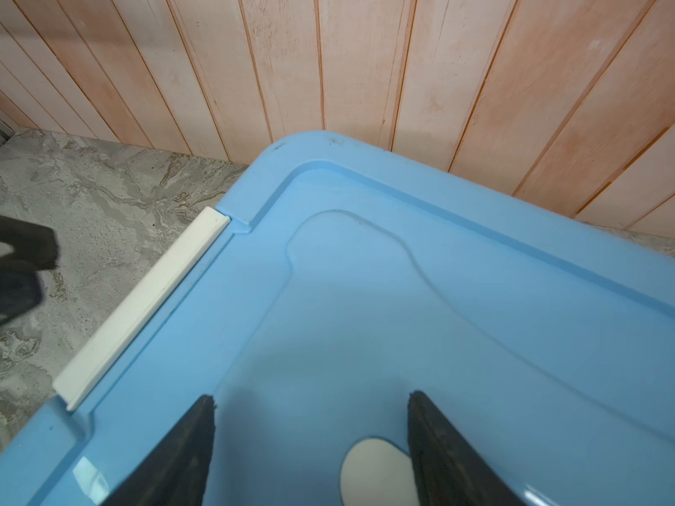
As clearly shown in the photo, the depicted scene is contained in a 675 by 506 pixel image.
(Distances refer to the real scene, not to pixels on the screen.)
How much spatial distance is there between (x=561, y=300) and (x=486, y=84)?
200mm

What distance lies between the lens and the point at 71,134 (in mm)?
441

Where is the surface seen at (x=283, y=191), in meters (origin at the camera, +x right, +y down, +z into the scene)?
(-0.029, -0.029, 0.142)

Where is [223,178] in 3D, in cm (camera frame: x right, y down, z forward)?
(-16.2, -9.8, 38.2)

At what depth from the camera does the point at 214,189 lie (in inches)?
14.74

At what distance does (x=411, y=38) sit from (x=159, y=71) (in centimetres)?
27.6

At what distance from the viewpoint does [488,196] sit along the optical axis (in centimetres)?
13.1

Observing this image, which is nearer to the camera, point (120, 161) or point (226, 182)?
point (226, 182)

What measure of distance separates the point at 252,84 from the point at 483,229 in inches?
10.84

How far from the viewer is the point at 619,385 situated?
103 millimetres

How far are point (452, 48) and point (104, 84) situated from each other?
41.1cm

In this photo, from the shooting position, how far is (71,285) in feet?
1.031

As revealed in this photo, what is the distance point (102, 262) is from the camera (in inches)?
12.89

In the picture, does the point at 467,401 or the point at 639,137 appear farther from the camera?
the point at 639,137

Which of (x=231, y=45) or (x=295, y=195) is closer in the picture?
(x=295, y=195)

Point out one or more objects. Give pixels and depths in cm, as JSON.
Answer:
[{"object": "small white round dish", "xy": [376, 475], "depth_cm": 9.2}, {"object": "white latch", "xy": [144, 307], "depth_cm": 11.4}]

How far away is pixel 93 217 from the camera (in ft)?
1.181

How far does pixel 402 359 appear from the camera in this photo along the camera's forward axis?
107 mm
